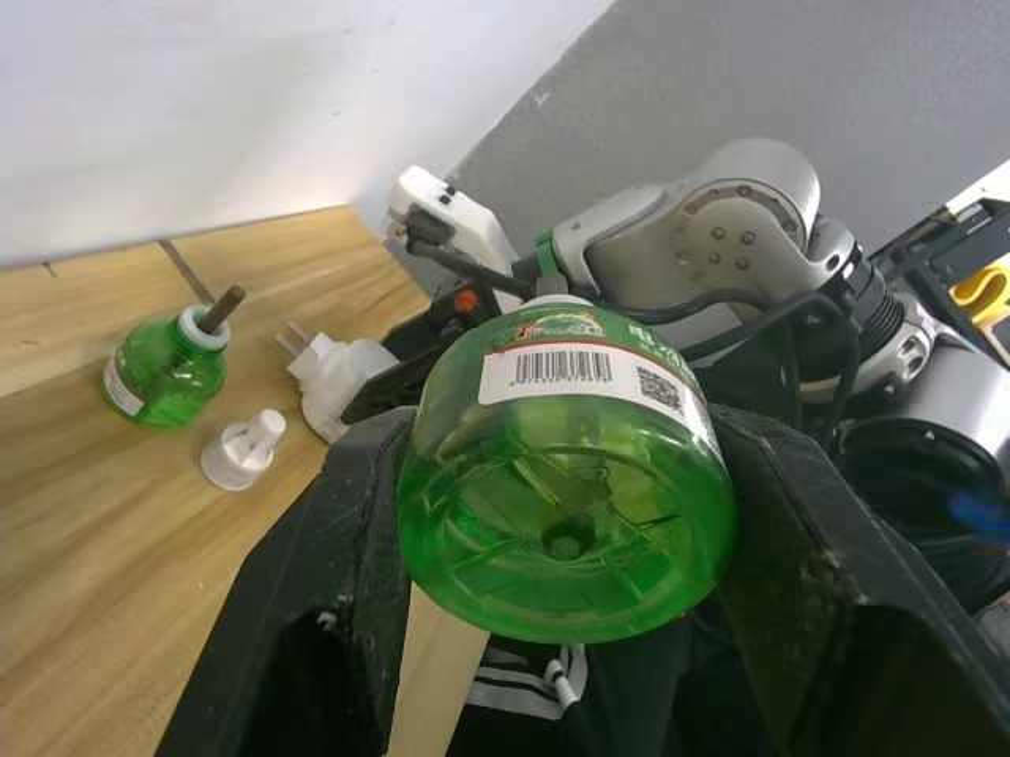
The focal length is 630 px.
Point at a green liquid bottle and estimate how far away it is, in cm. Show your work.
Pixel: (163, 374)
Edges: (124, 417), (201, 331)
Size in pixels = √((201 − 124)² + (417 − 331)²) = 115 px
True size ≈ 5.2 cm
Depth = focal length × true size / size in pixels = 630 × 5.2 / 115 = 28.5 cm
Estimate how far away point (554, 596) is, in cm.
8.7
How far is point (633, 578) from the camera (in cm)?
8.4
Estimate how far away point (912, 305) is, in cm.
27.2
